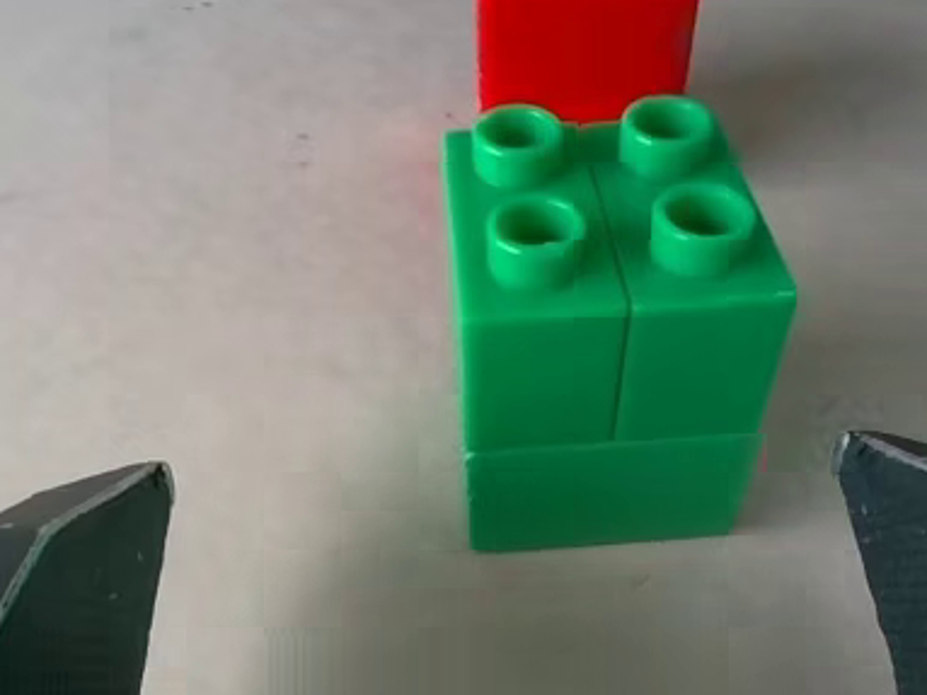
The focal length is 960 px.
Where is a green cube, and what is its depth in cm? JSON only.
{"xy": [615, 492], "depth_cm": 10.8}
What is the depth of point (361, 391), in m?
0.133
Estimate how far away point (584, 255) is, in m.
0.094
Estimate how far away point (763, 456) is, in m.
0.120
